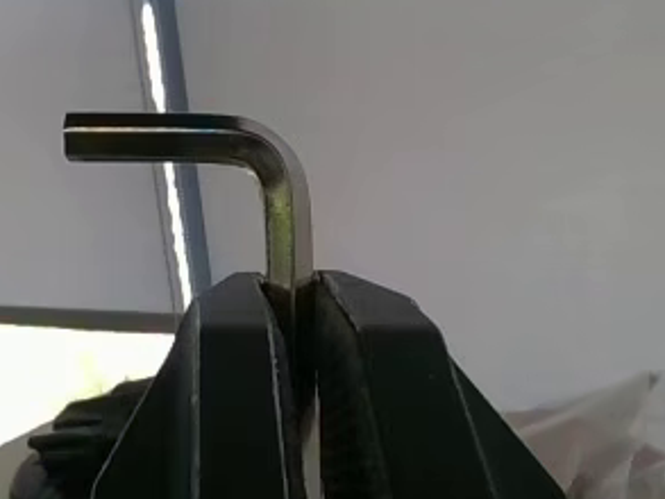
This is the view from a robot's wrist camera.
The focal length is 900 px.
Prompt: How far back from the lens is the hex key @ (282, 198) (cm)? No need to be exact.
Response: Approximately 10 cm.

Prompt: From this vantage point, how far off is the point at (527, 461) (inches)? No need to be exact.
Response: 3 in or so.

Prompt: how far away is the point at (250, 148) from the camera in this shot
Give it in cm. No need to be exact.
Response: Close to 10 cm.

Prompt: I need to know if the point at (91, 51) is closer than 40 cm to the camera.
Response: No.

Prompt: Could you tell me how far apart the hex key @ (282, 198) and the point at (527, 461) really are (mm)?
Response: Straight line: 43 mm.

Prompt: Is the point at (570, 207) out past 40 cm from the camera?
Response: Yes.

